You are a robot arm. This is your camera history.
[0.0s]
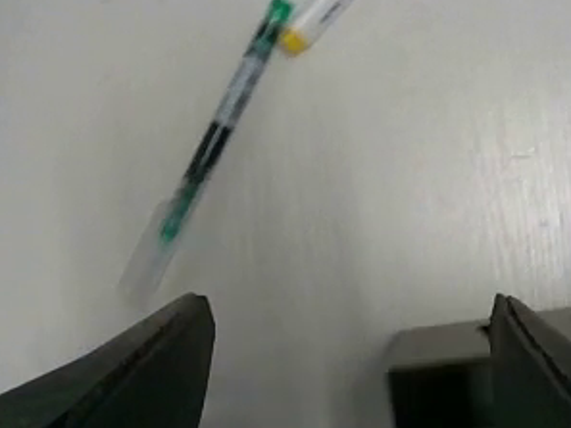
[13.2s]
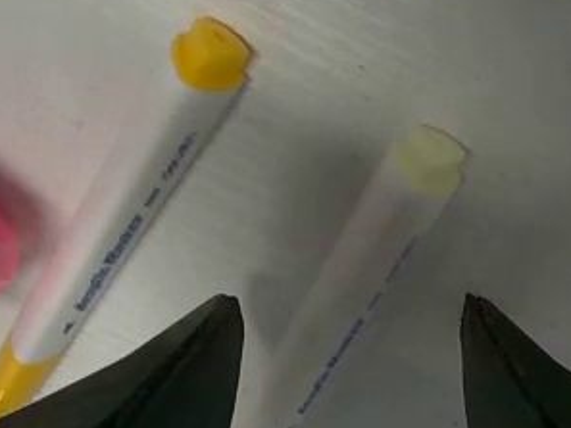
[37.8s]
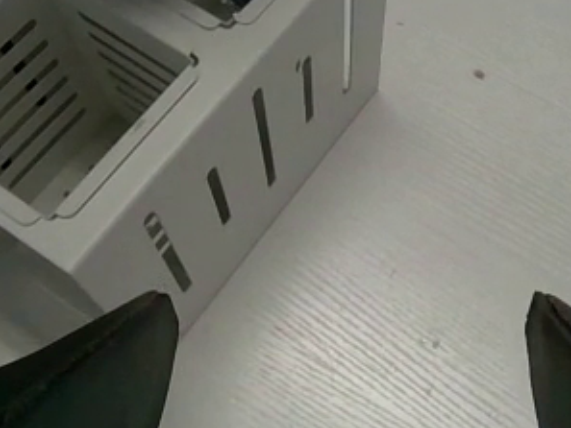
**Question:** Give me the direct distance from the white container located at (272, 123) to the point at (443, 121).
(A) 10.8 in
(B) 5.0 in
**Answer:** (B)

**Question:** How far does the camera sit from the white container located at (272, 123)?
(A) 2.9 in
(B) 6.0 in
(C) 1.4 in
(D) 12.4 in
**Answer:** (D)

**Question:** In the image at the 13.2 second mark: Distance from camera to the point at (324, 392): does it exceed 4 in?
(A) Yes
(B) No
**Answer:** (A)

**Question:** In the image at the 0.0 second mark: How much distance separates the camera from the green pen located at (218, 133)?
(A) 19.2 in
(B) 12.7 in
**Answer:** (B)

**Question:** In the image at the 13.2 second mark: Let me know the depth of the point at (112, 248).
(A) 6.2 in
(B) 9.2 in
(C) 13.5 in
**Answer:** (A)

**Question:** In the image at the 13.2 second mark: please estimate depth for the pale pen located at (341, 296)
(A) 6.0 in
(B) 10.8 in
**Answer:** (A)

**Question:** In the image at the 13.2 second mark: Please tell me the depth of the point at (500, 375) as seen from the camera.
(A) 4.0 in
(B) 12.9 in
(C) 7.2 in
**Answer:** (A)

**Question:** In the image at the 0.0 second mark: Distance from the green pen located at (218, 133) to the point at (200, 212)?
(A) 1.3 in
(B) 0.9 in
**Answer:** (A)

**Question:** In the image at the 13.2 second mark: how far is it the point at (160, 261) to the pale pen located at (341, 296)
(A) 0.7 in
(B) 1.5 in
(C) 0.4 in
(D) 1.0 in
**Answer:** (B)

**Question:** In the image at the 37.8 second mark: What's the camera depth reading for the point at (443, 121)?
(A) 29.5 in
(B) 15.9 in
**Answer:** (B)

